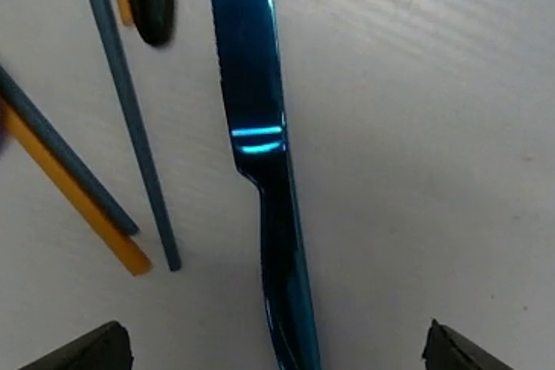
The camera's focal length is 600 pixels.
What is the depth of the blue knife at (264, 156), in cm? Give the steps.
Actual size ≈ 1.8 cm
Edges: (235, 160), (288, 153)
Apparent size = √((288 − 235)² + (160 − 153)²) = 53 px
Depth = focal length × actual size ÷ apparent size = 600 × 1.8 ÷ 53 = 20.4 cm
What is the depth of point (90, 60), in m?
0.195
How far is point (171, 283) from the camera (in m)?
0.224
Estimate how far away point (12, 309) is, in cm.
22.9
